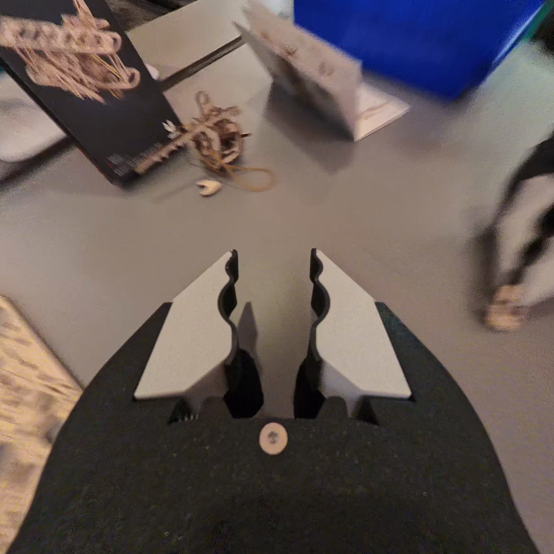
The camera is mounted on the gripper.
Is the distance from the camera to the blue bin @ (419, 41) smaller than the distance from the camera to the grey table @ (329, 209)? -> No.
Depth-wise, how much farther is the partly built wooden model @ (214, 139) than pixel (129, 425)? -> 16.3 cm.
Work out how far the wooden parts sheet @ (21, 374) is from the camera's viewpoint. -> 16.0 cm.
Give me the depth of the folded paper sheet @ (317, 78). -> 20.3 cm.
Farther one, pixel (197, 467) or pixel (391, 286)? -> Pixel (391, 286).
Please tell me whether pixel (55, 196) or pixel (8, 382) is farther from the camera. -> Pixel (55, 196).
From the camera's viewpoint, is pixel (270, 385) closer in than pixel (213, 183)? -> Yes.
